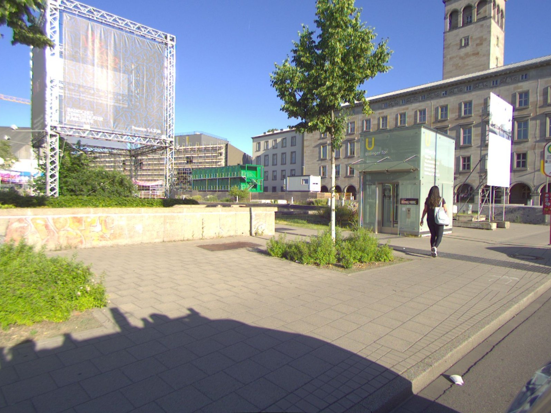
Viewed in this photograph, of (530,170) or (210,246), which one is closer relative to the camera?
(210,246)

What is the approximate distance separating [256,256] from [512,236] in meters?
12.2

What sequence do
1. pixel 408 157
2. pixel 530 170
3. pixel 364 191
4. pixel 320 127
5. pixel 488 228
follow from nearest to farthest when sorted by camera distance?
pixel 320 127 < pixel 408 157 < pixel 364 191 < pixel 488 228 < pixel 530 170

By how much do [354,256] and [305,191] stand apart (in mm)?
54359

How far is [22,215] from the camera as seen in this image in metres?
7.27

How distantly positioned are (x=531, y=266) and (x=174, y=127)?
14717 millimetres

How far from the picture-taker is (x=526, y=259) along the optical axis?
8.36m

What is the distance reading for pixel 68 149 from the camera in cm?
1515

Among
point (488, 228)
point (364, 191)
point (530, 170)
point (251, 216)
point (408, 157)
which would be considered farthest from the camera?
point (530, 170)

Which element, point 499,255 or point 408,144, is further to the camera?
point 408,144

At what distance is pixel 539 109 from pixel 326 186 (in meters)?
40.7

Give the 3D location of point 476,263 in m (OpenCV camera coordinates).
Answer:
(4.54, 1.24, 7.78)

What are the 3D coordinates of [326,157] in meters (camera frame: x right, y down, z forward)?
(11.07, -10.23, 73.69)

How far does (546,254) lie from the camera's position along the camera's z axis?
932cm

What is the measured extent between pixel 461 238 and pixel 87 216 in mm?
12368

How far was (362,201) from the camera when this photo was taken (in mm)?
15090

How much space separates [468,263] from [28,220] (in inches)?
383

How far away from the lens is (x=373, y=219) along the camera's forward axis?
586 inches

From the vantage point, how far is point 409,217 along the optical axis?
44.9ft

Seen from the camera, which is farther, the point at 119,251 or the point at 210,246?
the point at 210,246

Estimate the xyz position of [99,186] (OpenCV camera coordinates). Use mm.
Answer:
(-7702, -849, 14827)

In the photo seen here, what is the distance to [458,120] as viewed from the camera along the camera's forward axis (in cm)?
5417

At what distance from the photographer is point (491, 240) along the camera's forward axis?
1253 centimetres
